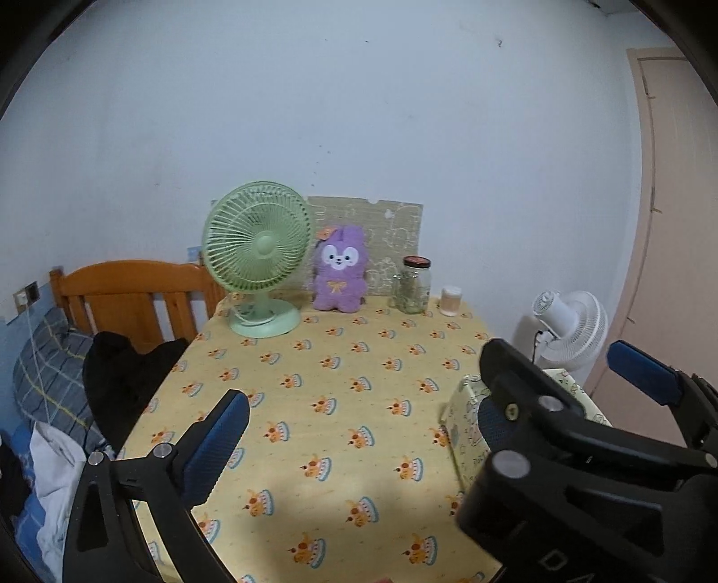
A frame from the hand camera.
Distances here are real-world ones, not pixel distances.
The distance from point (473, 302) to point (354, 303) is 41.4cm.
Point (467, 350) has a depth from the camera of 57.4cm.
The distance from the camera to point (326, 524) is 23.3cm.
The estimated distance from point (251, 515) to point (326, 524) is 8.6cm.
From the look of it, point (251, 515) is 22.9cm from the camera.
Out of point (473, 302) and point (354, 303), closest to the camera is point (354, 303).
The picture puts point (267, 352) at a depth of 52.3cm.
